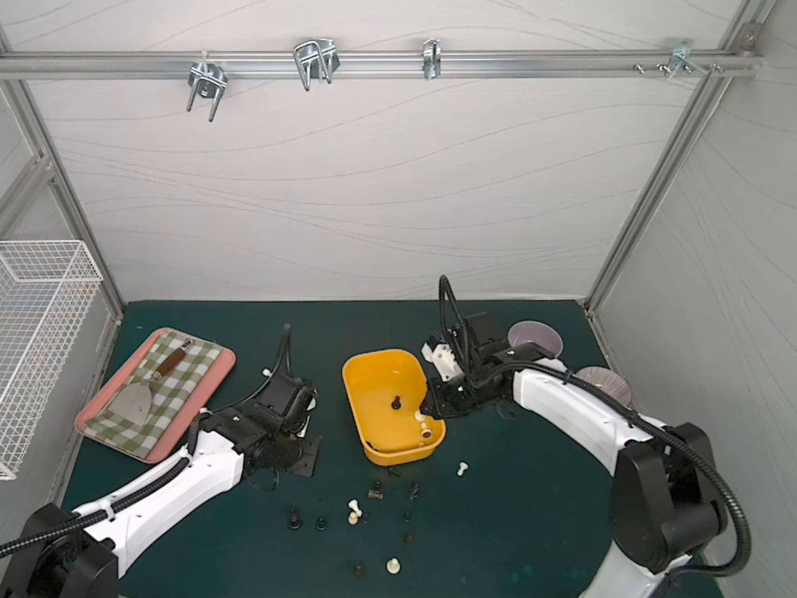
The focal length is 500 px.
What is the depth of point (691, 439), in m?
0.496
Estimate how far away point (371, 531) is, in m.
0.888
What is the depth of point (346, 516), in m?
0.888
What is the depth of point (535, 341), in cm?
112.1
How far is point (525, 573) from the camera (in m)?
0.841
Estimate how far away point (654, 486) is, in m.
0.478
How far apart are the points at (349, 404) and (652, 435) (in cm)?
55.8
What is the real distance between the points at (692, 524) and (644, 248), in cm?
78.7
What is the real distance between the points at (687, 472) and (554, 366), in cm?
17.7
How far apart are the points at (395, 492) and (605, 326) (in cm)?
73.3
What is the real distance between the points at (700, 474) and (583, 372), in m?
0.578
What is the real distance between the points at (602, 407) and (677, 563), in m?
0.178
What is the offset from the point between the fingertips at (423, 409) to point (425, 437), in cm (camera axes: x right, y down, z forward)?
1.9, 6.5, 7.8
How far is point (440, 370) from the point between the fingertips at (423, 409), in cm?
10.7
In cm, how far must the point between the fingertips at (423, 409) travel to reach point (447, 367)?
10.7
